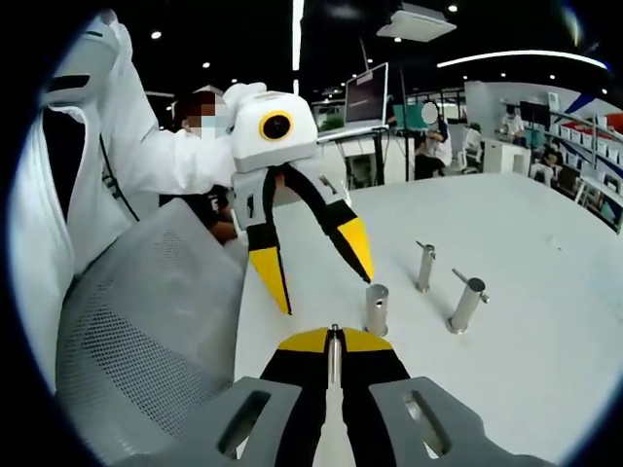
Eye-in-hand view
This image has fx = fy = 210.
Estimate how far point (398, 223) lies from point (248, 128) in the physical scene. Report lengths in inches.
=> Around 13.1 inches.
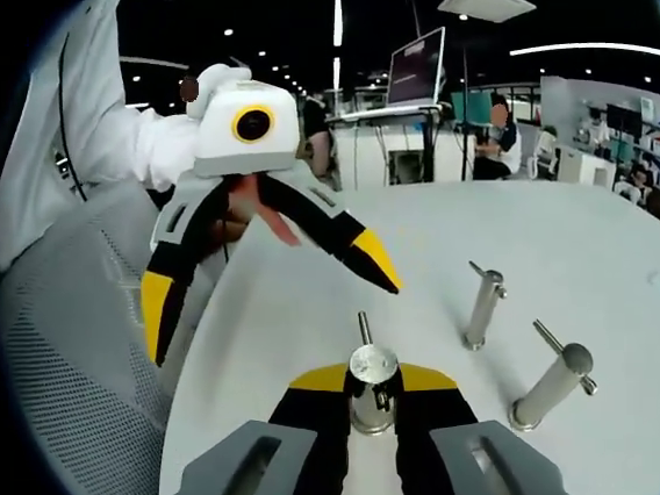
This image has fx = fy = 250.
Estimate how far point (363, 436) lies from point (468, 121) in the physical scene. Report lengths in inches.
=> Around 75.4 inches.
